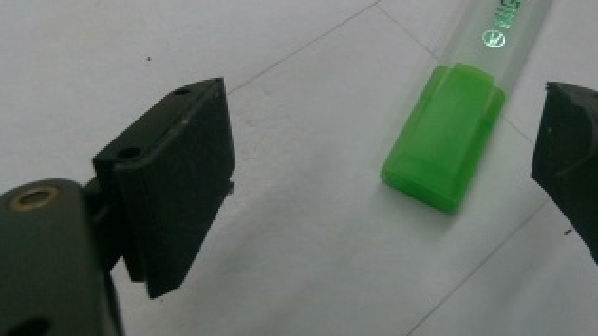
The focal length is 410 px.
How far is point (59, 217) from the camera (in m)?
0.064
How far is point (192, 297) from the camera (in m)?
0.113
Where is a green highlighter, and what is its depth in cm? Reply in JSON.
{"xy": [431, 164], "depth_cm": 11.9}
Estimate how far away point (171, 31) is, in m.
0.154
